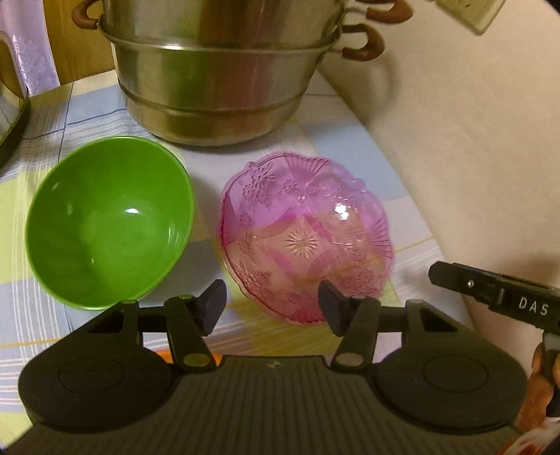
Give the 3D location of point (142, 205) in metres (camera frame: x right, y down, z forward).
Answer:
(-0.126, -0.014, 0.229)

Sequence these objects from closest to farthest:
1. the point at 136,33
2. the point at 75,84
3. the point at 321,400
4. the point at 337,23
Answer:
the point at 321,400
the point at 136,33
the point at 337,23
the point at 75,84

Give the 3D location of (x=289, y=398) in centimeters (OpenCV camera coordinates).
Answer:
(0.3, 3.8, 4.7)

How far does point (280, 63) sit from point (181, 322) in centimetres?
23.6

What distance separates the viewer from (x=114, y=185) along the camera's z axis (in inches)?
8.50

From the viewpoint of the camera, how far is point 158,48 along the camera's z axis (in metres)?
0.172

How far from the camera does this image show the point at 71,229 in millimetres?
191

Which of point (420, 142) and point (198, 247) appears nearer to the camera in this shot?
point (198, 247)

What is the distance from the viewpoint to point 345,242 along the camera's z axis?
0.279 m

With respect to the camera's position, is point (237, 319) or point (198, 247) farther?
point (198, 247)

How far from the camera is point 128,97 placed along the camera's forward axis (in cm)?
24.3

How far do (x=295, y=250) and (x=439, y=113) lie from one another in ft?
0.875

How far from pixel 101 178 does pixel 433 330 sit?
0.877 feet

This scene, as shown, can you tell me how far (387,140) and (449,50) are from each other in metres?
0.184

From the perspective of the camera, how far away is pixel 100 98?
30.8 centimetres

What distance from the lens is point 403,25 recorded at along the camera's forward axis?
0.266 metres

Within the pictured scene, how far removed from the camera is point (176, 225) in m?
0.202

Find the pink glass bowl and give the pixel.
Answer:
(304,234)
